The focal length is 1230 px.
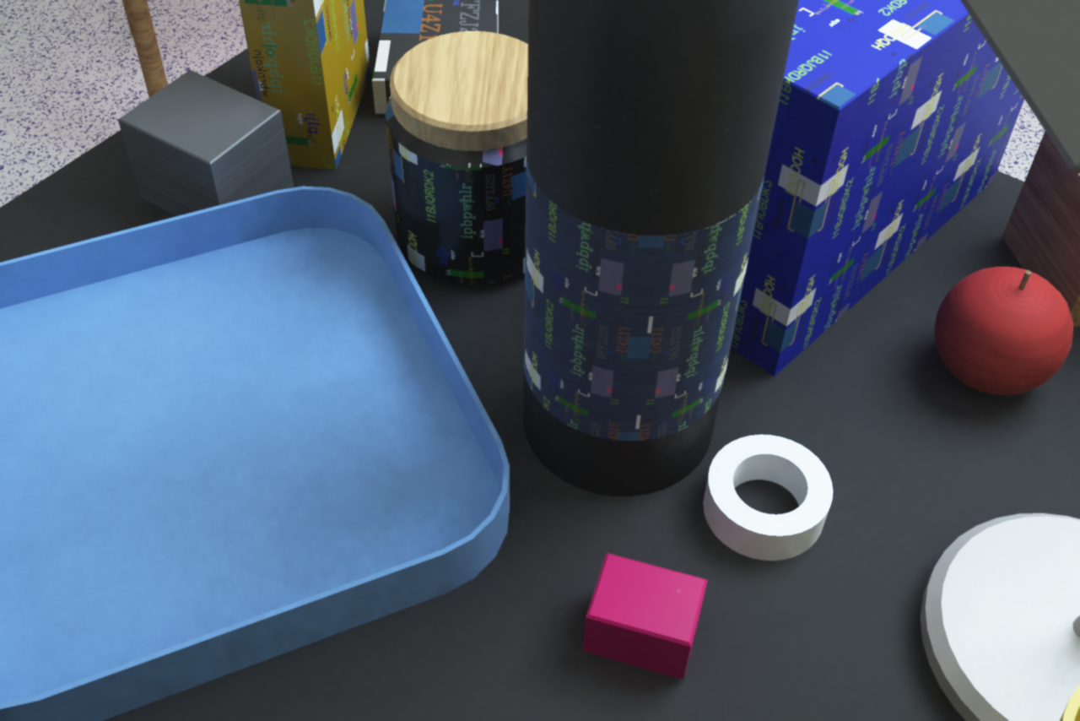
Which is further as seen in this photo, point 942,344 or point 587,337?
point 942,344

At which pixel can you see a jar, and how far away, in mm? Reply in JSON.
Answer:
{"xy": [461, 155], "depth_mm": 560}

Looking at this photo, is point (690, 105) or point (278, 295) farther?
point (278, 295)

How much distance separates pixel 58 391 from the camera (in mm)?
570

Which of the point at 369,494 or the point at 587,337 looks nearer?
the point at 587,337

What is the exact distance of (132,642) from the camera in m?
0.485

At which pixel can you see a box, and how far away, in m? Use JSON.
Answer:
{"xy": [866, 159], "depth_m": 0.520}

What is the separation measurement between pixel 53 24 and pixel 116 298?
1.588 m

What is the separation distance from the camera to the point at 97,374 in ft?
1.892

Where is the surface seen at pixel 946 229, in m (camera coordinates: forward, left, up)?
(0.660, -0.218, 0.071)

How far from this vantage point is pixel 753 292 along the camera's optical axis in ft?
1.850

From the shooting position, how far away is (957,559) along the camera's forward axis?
19.68 inches

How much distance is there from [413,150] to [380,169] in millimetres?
122

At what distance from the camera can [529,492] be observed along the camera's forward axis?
0.540 metres

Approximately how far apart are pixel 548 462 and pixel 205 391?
0.165 metres

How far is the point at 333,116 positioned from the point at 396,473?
0.735 feet

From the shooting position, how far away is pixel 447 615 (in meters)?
0.499

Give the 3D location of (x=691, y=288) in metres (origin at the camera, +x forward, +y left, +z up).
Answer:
(0.447, -0.055, 0.026)

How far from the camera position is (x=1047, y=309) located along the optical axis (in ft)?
1.792
